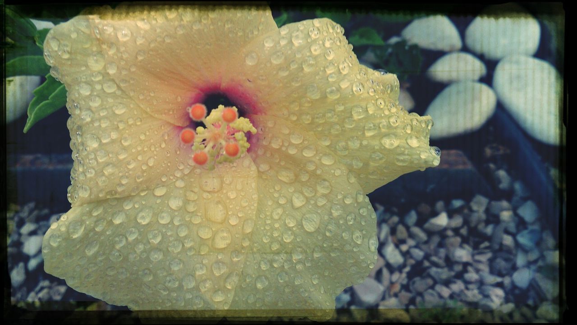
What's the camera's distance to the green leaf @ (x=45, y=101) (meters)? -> 0.197
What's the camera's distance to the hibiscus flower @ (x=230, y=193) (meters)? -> 0.171
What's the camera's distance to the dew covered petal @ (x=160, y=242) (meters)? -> 0.168
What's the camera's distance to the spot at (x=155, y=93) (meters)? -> 0.167
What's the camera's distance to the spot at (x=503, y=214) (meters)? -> 0.243
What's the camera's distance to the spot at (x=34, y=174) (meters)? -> 0.220
